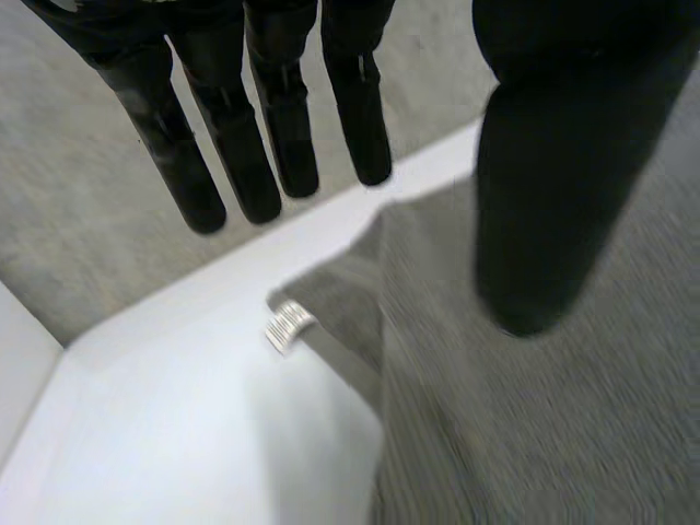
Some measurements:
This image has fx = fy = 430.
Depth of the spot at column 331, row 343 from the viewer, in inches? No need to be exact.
13 in.
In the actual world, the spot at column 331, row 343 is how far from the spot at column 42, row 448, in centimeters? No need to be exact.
30 cm.
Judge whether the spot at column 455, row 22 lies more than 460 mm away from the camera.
Yes.
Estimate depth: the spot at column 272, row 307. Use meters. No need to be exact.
0.42 m.
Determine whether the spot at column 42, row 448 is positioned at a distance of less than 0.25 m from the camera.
No.
